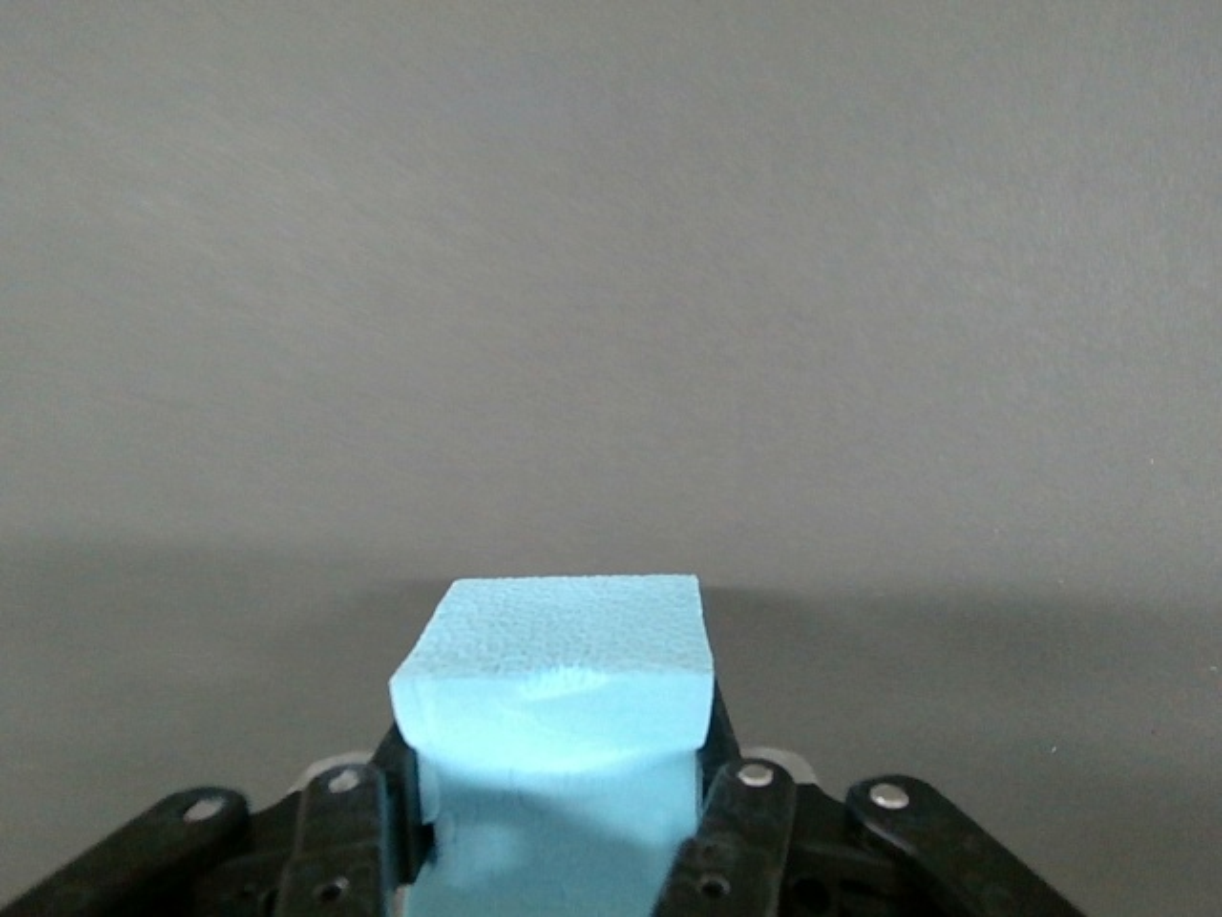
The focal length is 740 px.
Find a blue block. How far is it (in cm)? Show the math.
Pixel: (554, 696)
Edges: (413, 746), (697, 746)
Span in pixels = 697 - 413 = 284 px
True span ≈ 5.0 cm
Depth = focal length × true span / span in pixels = 740 × 5.0 / 284 = 13.0 cm
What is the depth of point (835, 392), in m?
0.209
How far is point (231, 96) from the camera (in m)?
0.205
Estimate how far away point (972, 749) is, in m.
0.216
